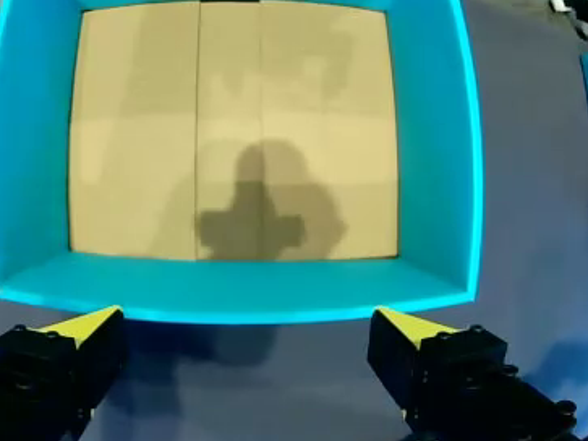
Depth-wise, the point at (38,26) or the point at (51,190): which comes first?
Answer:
point at (38,26)
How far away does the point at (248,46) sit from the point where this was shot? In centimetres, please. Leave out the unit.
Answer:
32
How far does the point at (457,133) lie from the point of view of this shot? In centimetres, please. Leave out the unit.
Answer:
24
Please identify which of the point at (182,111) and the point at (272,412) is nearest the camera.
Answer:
point at (182,111)
